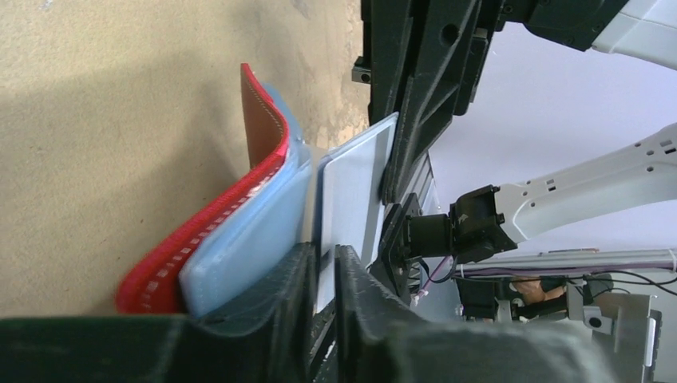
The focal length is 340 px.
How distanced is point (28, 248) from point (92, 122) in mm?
56

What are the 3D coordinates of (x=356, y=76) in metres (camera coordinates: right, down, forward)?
(0.008, -0.079, 0.227)

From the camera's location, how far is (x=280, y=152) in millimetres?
119

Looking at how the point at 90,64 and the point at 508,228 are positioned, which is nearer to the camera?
the point at 90,64

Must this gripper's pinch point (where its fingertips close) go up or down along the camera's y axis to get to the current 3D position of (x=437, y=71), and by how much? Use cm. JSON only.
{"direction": "up", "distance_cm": 8.1}

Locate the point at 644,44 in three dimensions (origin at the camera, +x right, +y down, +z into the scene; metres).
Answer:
(0.202, -0.101, 0.228)

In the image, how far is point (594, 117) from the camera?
2.015 feet

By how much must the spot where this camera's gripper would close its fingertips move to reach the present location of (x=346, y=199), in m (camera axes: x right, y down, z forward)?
(0.009, -0.022, 0.001)

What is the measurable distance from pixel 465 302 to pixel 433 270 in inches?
17.02

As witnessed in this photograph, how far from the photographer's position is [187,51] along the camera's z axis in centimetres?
19.8

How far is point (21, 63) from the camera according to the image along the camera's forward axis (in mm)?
127

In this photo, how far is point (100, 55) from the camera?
0.153m

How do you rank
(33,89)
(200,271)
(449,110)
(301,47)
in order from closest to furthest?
(200,271) → (33,89) → (449,110) → (301,47)

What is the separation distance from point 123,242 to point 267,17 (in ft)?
0.689

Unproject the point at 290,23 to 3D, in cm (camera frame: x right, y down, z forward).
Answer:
(-4.8, -15.6, 31.1)

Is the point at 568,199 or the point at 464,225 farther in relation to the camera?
the point at 464,225

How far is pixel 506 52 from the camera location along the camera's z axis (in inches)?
24.42

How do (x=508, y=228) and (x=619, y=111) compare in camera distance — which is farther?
(x=619, y=111)

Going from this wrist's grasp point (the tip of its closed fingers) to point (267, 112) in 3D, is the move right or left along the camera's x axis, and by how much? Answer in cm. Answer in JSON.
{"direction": "left", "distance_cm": 2.5}

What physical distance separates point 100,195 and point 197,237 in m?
0.086

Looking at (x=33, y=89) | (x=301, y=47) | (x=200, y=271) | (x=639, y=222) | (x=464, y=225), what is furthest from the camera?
(x=639, y=222)

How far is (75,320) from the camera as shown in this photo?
0.033 meters

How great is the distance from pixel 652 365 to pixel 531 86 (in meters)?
0.541

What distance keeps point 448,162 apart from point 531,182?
1.124 feet

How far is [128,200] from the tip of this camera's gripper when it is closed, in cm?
9.4

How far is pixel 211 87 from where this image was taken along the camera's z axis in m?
0.212

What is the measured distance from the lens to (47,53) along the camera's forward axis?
0.135m
